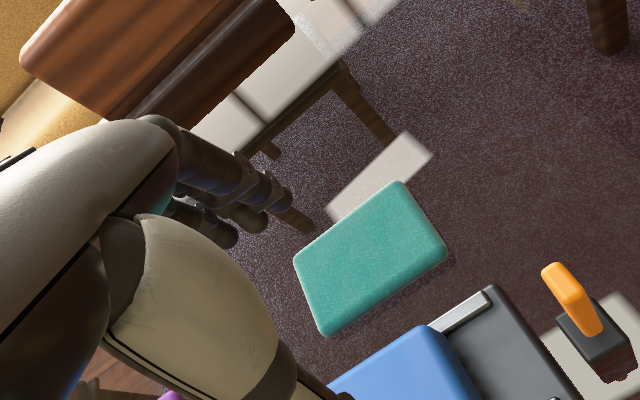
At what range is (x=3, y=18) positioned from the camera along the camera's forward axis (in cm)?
201.4

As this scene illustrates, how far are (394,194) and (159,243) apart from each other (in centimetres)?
33.3

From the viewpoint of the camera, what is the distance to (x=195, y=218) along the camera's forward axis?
172mm

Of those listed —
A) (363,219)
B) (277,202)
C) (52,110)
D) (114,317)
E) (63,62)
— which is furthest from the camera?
(52,110)

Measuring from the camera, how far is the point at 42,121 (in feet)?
6.504

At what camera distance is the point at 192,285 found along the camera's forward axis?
7.5cm

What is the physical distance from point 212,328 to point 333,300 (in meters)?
0.316

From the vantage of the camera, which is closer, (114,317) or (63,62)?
(114,317)

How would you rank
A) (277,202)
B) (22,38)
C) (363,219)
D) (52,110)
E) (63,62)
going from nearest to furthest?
(277,202), (363,219), (63,62), (52,110), (22,38)

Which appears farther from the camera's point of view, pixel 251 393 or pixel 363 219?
pixel 363 219

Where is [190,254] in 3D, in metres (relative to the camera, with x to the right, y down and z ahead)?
(-0.022, 0.009, 0.077)

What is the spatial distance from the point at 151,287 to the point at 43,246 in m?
0.017

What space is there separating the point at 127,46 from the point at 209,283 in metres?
0.845

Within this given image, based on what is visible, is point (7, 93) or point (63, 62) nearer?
point (63, 62)

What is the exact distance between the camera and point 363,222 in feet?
1.317

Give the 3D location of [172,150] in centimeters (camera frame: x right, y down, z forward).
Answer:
(-3.4, -1.1, 10.4)

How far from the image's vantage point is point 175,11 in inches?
31.15

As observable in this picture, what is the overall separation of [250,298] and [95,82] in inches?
34.45

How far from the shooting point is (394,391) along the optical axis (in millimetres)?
290

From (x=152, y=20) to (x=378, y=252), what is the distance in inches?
25.15

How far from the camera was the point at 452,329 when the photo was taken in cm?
31.8

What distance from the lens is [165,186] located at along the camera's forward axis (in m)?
0.095

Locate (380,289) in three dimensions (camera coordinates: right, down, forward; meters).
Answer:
(0.049, 0.072, 0.365)
